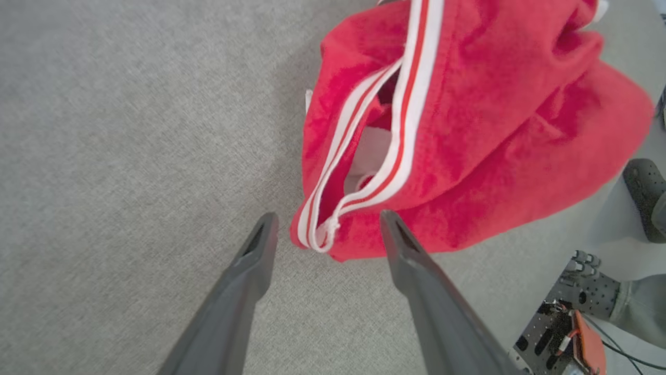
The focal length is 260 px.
For this image, determine the depth of the point at <456, 222>.
Answer:
12.3 cm
Calculate the distance from the point at <246, 126> to the point at <399, 273>.
Answer:
12.7 cm
Would you say the point at <439, 329> is behind the point at <94, 280>, depth-wise, from the camera's view?
Answer:
no
I'd like the distance from the camera to the point at <246, 126>.
Answer:
15.7 cm
How far does the point at <227, 210> lie from the point of view of this shot?
Answer:
15.1 cm
